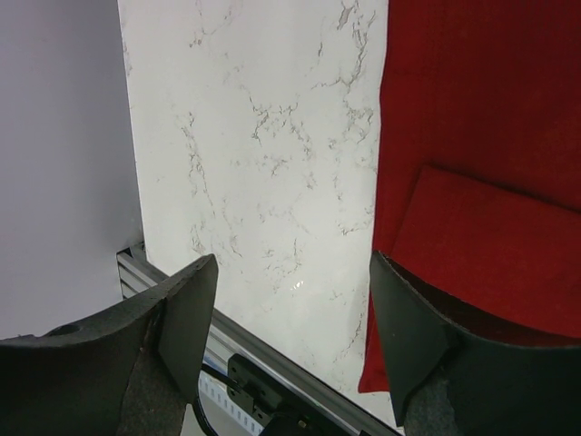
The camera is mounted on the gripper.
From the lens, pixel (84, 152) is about 37.8cm away.
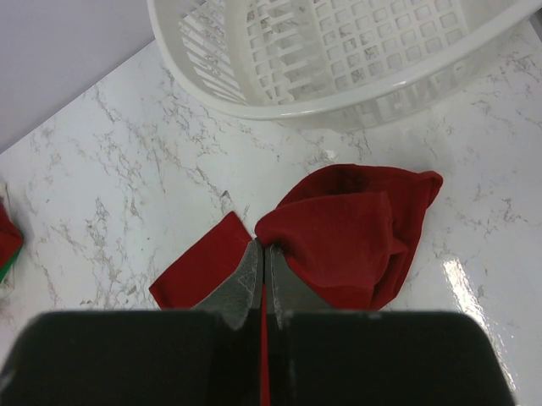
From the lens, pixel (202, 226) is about 49.9cm away.
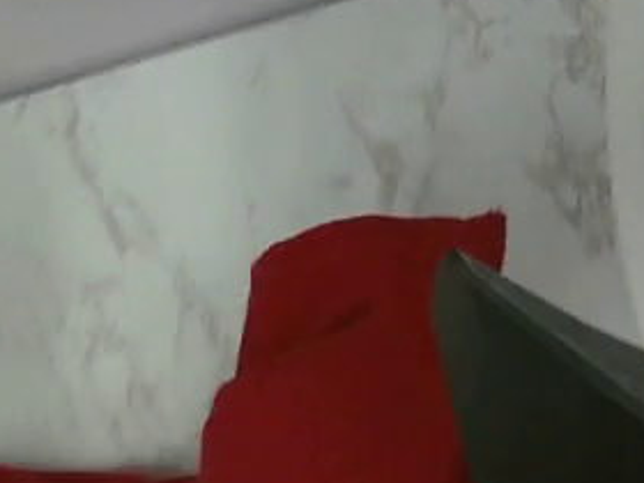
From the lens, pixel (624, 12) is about 23.1cm away.
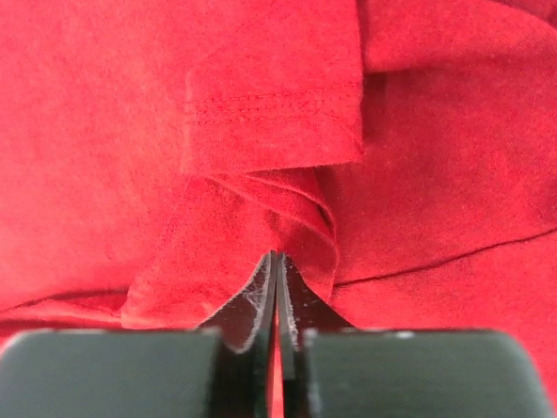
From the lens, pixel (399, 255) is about 14.0cm away.
